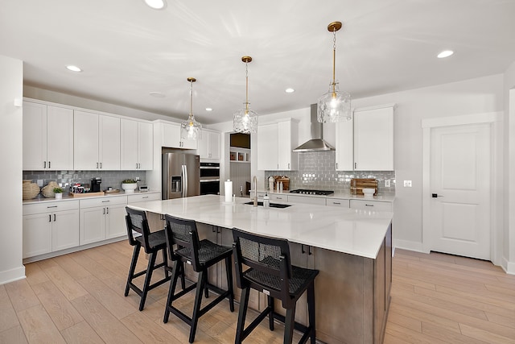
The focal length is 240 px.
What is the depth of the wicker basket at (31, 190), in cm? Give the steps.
Edge pixels: (31, 180), (31, 199)
Physical size ~ 29.1 cm
Apparent size = 199 - 180 = 19 px
Distance from the camera = focal length * physical size / apparent size = 240 * 29.1 / 19 = 367.6 cm
